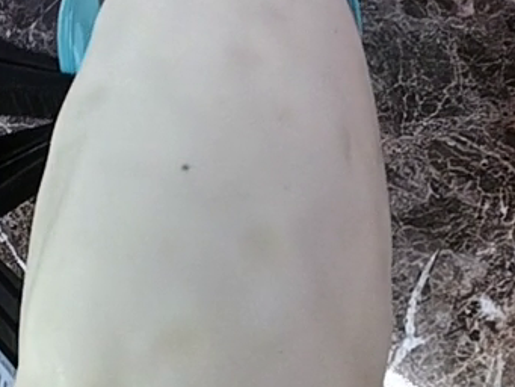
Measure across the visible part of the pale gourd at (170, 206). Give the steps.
Physical span ≈ 6.1 cm
Edges: (40, 194), (389, 228)
Span in pixels = √((389 − 40)² + (228 − 194)²) = 351 px
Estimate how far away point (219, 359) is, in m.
0.067
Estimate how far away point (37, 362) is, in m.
0.072
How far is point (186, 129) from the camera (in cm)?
7.9
